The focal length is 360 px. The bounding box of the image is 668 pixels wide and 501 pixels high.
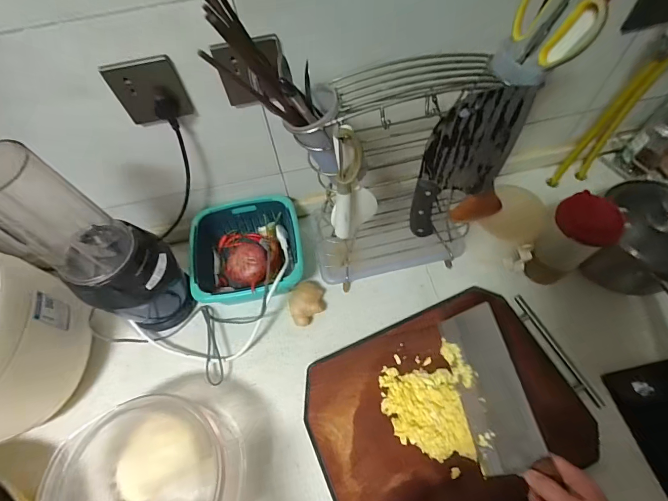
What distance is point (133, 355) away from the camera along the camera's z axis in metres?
0.650

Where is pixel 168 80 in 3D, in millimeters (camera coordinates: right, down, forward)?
(-219, -226, 472)

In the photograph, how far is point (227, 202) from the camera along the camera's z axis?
2.278 ft

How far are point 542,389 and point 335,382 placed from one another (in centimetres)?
34.2

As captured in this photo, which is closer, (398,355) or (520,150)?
(398,355)

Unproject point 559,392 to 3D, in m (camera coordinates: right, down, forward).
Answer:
(0.358, 0.225, 0.564)

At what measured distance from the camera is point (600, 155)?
0.724 metres

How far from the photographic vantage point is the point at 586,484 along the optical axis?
37.1 centimetres

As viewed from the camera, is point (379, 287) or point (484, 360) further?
point (379, 287)

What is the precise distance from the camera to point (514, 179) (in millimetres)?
820

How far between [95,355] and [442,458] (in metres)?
0.607

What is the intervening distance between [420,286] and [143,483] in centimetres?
52.3

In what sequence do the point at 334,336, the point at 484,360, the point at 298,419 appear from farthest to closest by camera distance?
the point at 334,336 > the point at 298,419 > the point at 484,360

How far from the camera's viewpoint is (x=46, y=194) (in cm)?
41.6

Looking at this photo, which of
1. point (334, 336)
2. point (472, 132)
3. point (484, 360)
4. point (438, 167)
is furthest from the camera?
point (334, 336)

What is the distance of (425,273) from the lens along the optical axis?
676 millimetres

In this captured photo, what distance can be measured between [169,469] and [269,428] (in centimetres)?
14.7

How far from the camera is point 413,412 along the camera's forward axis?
1.744ft

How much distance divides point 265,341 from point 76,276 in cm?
30.3

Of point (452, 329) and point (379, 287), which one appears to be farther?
point (379, 287)

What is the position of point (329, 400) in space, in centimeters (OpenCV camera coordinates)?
(-0.8, 23.6, 56.0)

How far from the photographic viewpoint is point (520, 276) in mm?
630

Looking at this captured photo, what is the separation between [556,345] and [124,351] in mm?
750
